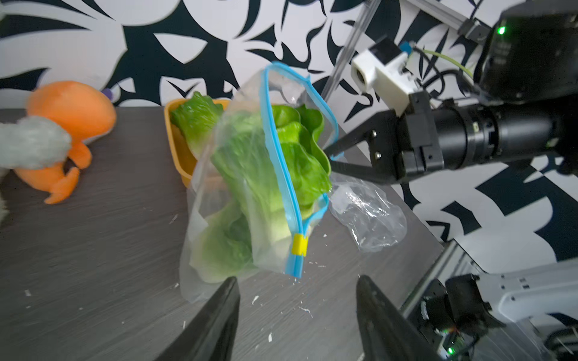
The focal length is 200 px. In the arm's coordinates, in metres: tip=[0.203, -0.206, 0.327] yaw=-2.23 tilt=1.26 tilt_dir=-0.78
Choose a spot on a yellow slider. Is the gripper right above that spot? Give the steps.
Yellow slider: at (300, 245)
Going straight down, the gripper lands at: (221, 351)
Offset right in the image ≈ 0.013 m
Offset up in the image ≈ 0.031 m
Image right, in the arm's axes = (cos(yaw), sin(yaw)) = (cos(-2.23), sin(-2.23)) = (-0.612, -0.790)
Image up, in the arm's axes = (-sin(yaw), cos(yaw)) = (0.790, -0.612)
Move = offset right × image right + offset up × image up = 0.013 × (-0.612, -0.790) + 0.031 × (0.790, -0.612) = (0.017, -0.029) m
New position = tip + move = (0.203, -0.206) + (0.017, -0.029) = (0.220, -0.235) m
Distance to move = √(0.017² + (-0.029)²) = 0.034 m
Lined up (within 0.02 m)? 0.034 ≥ 0.02, so no
